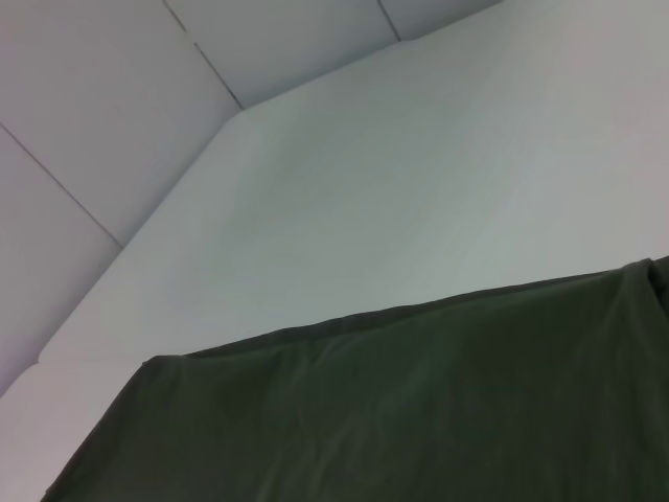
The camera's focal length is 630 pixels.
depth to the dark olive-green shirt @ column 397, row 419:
16 inches
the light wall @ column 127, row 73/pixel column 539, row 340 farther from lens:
The light wall @ column 127, row 73
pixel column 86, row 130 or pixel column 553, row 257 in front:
Pixel column 553, row 257
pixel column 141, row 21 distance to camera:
42 inches
